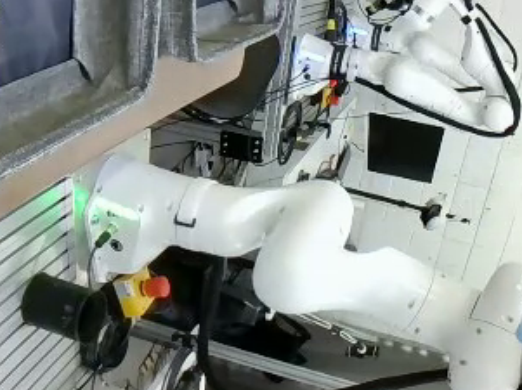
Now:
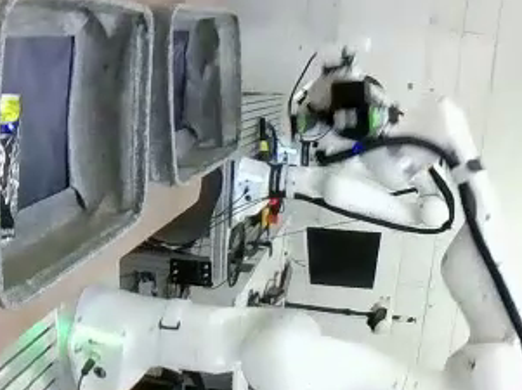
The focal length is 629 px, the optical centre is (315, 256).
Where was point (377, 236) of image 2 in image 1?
[440, 131]
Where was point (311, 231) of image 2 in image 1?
[373, 117]
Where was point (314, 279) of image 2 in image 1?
[372, 166]
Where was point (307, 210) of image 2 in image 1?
[370, 95]
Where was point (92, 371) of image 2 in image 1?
[108, 244]
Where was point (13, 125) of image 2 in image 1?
out of view
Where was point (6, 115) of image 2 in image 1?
out of view
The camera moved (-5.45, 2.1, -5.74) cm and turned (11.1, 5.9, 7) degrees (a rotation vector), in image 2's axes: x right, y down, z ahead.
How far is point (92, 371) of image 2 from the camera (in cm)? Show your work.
Match in image 1: (108, 244)
Lens distortion: too large to triangulate
Depth by eye: about 97.2 cm
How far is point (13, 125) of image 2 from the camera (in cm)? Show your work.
Match in image 1: out of view, so can't triangulate
Depth by eye: about 41.5 cm
